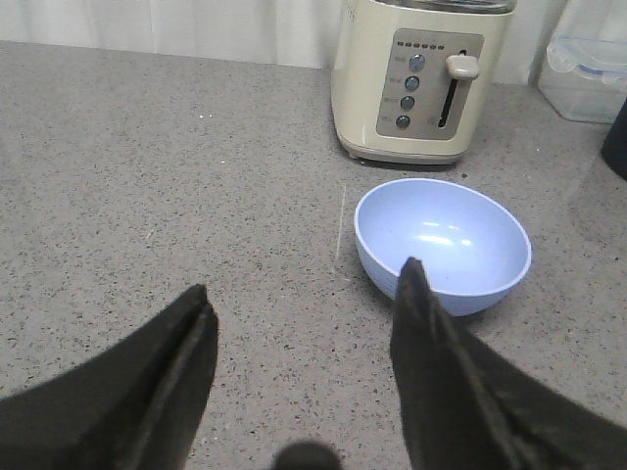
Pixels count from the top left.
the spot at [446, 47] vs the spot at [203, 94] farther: the spot at [203, 94]
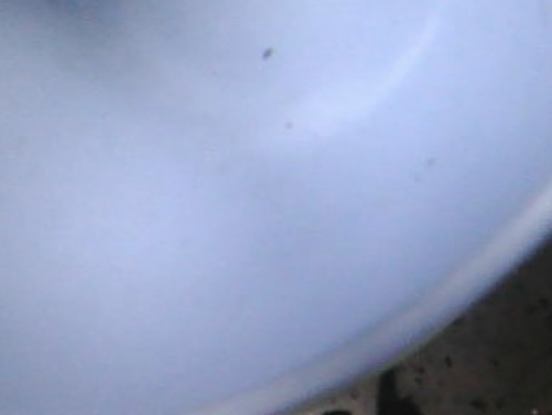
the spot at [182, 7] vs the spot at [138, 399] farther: the spot at [182, 7]
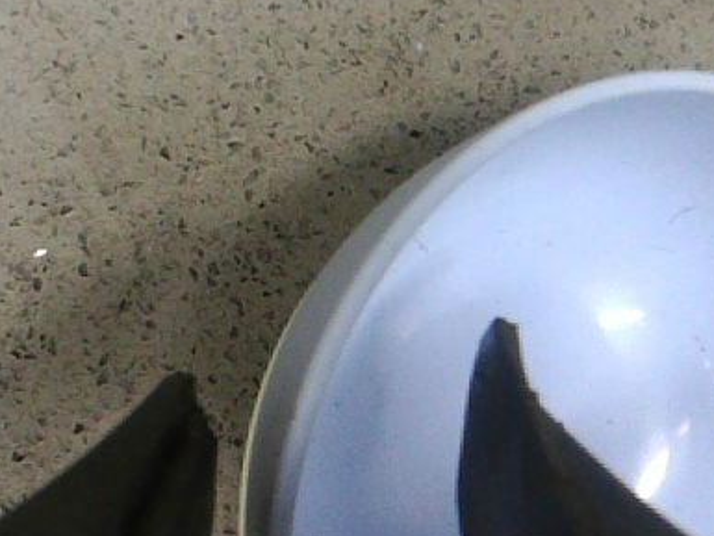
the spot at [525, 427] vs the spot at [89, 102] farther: the spot at [89, 102]
